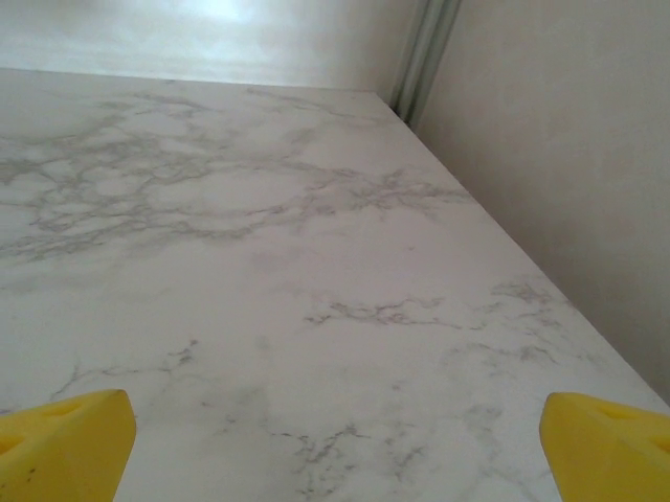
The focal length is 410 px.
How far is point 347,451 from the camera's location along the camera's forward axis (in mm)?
193

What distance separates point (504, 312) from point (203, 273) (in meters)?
0.203

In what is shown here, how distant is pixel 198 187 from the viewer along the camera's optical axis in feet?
1.037

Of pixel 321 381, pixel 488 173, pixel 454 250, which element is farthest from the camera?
pixel 488 173

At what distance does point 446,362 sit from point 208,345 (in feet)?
0.447

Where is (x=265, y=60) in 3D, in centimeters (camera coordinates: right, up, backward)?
(-7.9, 22.2, -46.9)

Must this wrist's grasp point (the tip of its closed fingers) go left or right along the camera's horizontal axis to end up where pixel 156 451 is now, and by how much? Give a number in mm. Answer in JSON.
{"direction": "left", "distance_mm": 77}

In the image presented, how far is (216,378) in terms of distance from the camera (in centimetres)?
20.6

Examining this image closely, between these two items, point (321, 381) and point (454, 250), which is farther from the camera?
point (454, 250)

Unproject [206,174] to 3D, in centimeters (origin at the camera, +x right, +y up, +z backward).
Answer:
(-10.3, 6.5, -33.1)

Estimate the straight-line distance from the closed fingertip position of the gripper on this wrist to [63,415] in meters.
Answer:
0.055

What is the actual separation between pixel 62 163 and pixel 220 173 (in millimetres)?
114

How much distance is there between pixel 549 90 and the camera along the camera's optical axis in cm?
36.7

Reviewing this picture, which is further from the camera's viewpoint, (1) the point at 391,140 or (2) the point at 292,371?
(1) the point at 391,140

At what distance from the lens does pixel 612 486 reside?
0.071 m

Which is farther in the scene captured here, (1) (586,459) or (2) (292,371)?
(2) (292,371)

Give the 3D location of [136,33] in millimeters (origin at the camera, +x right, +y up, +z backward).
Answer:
(-197, 220, -407)

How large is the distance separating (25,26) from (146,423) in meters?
0.394

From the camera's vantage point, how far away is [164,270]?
249mm

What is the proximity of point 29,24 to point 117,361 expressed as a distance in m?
0.358

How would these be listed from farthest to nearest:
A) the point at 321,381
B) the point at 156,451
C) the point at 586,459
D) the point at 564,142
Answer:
the point at 564,142, the point at 321,381, the point at 156,451, the point at 586,459

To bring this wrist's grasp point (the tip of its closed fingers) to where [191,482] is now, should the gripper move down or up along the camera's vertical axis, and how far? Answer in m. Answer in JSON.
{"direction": "down", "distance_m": 0.059}

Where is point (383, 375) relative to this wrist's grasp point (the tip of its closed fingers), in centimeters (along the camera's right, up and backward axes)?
(2.6, -3.1, -13.4)

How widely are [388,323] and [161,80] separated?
36.7 centimetres

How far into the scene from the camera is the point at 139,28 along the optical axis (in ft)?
1.325

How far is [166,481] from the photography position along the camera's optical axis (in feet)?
0.551

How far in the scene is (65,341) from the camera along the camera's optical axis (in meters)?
0.203
